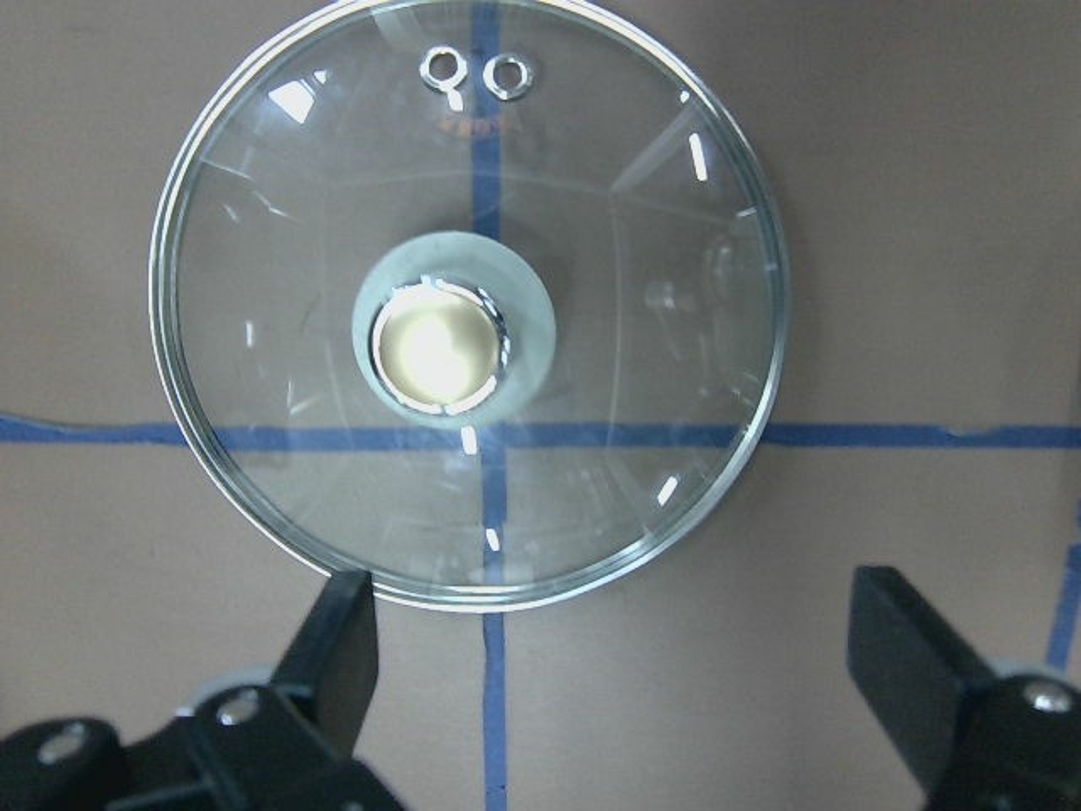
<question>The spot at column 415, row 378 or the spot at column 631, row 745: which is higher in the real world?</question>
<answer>The spot at column 415, row 378</answer>
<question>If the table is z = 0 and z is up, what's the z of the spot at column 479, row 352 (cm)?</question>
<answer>6.6cm</answer>
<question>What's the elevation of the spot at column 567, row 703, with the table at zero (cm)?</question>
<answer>0.0cm</answer>
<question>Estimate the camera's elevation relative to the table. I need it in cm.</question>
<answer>29.7cm</answer>
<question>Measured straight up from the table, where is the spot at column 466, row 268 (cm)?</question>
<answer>5.0cm</answer>
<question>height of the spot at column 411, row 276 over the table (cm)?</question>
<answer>5.3cm</answer>
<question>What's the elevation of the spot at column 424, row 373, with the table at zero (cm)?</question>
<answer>6.8cm</answer>
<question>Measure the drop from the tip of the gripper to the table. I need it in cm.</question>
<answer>15.4cm</answer>
